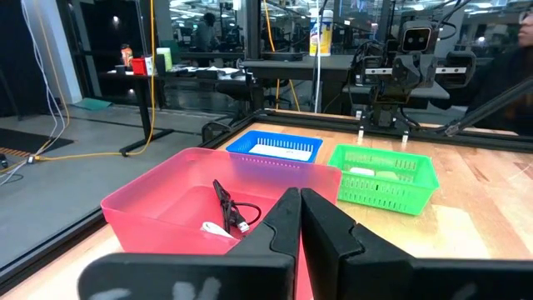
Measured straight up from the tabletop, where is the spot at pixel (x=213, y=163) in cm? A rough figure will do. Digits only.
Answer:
4
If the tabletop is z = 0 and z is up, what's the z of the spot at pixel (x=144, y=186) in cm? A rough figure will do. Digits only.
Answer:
5
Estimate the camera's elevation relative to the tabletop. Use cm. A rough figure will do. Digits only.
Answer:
24
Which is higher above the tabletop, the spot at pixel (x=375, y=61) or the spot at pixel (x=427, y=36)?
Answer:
spot at pixel (x=427, y=36)
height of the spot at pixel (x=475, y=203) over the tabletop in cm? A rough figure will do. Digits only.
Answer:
0
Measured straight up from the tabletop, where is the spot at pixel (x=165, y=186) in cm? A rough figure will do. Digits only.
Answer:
3
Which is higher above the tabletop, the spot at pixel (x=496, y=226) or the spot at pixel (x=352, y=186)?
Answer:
spot at pixel (x=352, y=186)
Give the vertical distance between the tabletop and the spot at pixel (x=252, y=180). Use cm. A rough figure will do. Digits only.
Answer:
2
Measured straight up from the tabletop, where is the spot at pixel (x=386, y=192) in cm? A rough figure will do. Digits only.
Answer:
3
